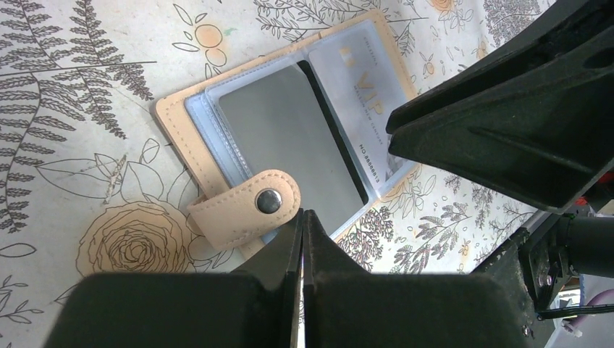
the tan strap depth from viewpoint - 12.1 cm
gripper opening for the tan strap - 2.2 cm
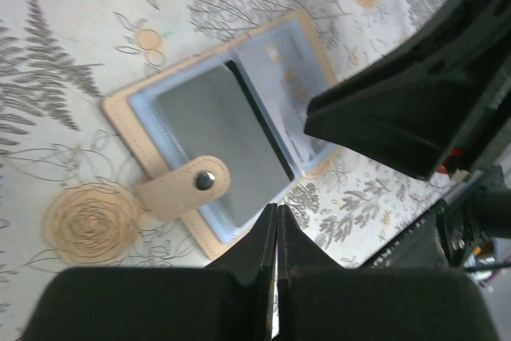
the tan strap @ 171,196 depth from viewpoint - 15.4 cm
